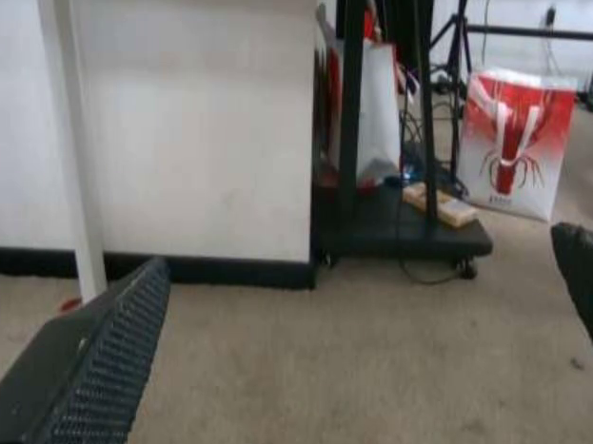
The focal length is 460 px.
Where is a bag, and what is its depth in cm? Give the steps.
Position in the image: (517, 112)
Edges: (462, 133), (563, 151)
Apparent span = √((563 - 462)² + (151 - 133)²) = 103 px
True span ≈ 28.0 cm
Depth = focal length · true span / apparent span = 460 · 28.0 / 103 = 125.0 cm
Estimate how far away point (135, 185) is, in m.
0.929
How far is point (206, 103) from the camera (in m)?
0.883
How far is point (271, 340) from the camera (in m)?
0.856
